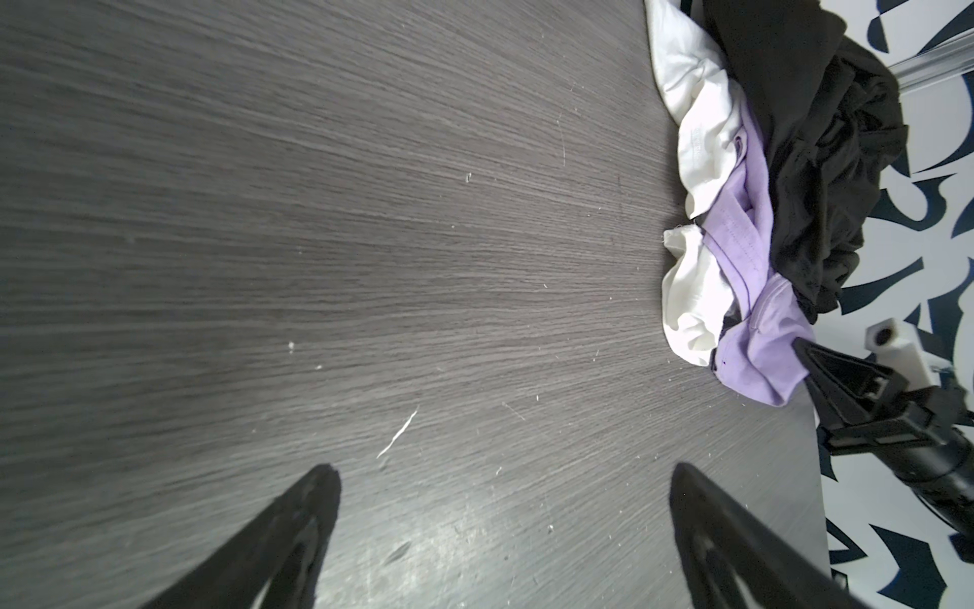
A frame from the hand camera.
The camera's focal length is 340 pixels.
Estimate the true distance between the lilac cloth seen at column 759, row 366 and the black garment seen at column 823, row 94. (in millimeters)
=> The lilac cloth seen at column 759, row 366 and the black garment seen at column 823, row 94 sit about 246mm from each other.
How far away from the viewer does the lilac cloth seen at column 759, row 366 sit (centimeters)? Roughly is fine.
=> The camera sees the lilac cloth seen at column 759, row 366 at a depth of 35cm.
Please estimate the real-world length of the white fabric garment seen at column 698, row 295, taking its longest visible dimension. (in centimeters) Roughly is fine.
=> Taking its longest dimension, the white fabric garment seen at column 698, row 295 measures about 12cm.
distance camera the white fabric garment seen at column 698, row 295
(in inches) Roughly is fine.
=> Measured from the camera, the white fabric garment seen at column 698, row 295 is 11in away.
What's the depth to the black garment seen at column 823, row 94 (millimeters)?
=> Relative to the camera, the black garment seen at column 823, row 94 sits at a depth of 310mm.
